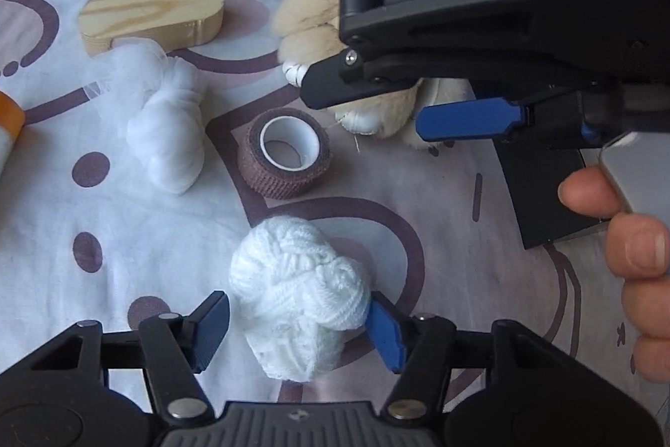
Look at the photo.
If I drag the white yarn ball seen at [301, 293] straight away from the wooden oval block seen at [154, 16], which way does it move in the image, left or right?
right
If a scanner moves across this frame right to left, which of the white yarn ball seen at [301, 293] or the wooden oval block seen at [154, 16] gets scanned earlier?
the white yarn ball
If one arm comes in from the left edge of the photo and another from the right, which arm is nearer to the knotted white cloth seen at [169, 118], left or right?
left
